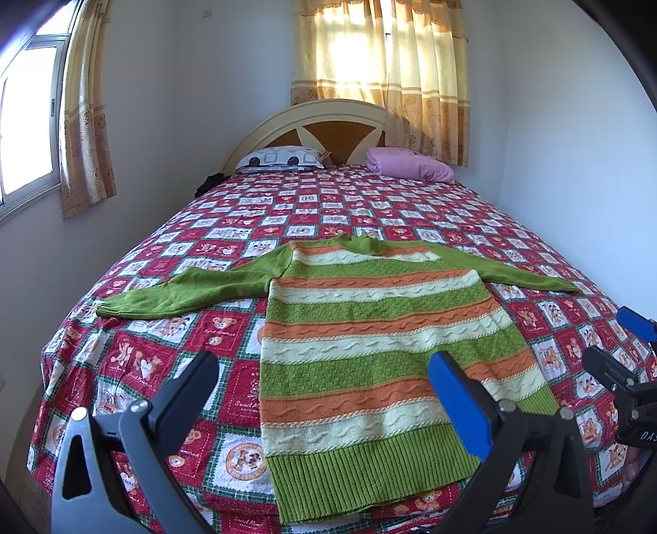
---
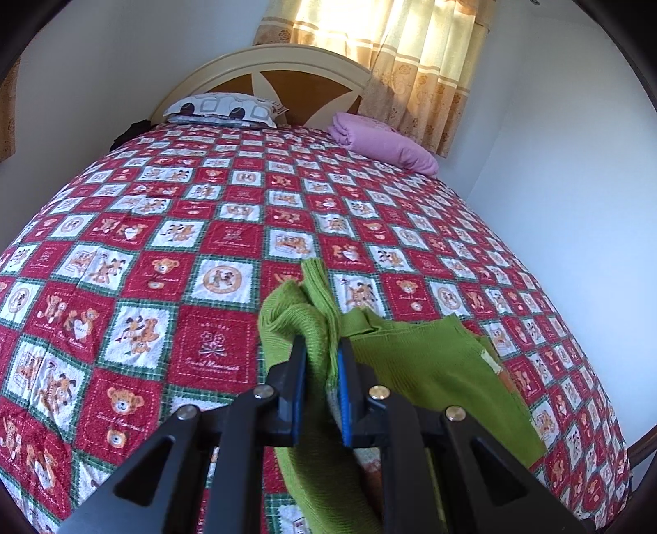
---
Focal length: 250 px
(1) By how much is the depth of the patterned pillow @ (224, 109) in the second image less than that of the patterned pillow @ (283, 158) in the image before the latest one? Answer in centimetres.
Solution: 58.7
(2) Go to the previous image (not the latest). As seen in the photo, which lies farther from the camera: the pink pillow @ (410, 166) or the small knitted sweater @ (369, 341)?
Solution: pink pillow
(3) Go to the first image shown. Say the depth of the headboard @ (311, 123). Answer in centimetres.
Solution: 169.1
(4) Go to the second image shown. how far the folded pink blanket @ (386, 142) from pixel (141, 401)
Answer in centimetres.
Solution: 128.7
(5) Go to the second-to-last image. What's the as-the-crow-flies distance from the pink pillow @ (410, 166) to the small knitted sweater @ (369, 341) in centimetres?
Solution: 141.6
